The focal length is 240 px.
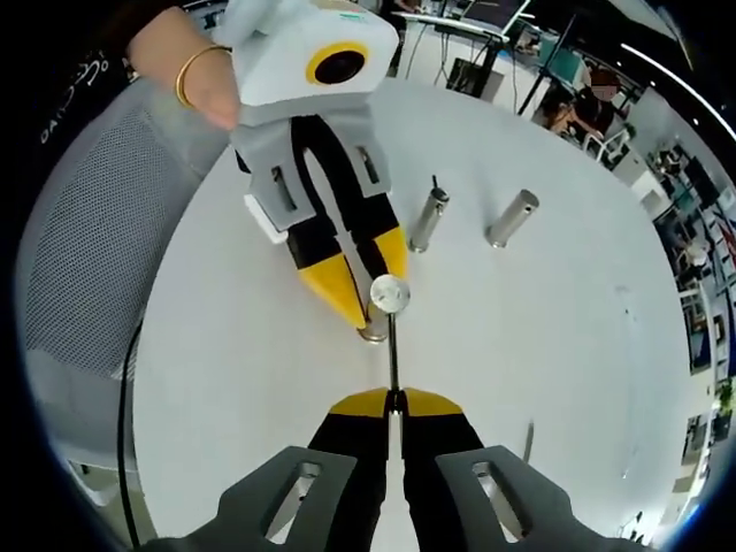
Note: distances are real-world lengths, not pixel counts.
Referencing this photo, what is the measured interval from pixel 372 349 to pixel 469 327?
0.259 ft

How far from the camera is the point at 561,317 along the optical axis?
0.659 feet

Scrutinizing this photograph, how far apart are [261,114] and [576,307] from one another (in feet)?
1.040

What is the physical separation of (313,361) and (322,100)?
0.157 metres

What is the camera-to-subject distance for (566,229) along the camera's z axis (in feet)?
0.855

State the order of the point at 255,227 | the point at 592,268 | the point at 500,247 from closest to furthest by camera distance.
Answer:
the point at 255,227 < the point at 500,247 < the point at 592,268

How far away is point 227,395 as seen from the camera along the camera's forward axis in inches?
5.27

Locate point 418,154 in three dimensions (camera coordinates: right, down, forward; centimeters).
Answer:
(4.2, -15.2, 26.4)

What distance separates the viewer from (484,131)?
1.081 ft

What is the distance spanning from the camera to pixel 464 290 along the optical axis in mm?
196

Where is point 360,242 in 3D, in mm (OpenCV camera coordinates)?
(-13, -22, 135)

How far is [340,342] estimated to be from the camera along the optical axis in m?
0.165

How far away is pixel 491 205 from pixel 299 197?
21.7 cm

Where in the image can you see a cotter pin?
[391, 346]

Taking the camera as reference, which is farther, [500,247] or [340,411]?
[500,247]

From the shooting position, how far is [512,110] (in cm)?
142.6

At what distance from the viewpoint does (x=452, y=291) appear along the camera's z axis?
194 millimetres

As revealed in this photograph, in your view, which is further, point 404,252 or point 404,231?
point 404,231
